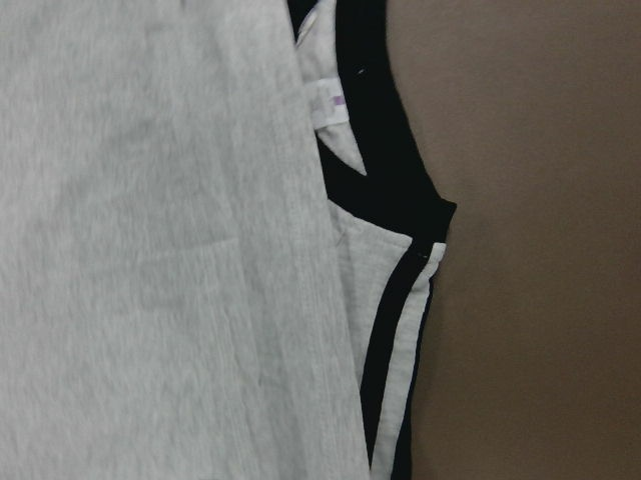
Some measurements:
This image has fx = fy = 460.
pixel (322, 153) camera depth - 24.0 centimetres
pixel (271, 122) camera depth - 24.5 centimetres
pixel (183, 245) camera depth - 24.1 centimetres
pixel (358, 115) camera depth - 24.1 centimetres
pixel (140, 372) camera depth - 23.3 centimetres
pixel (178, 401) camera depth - 22.8 centimetres
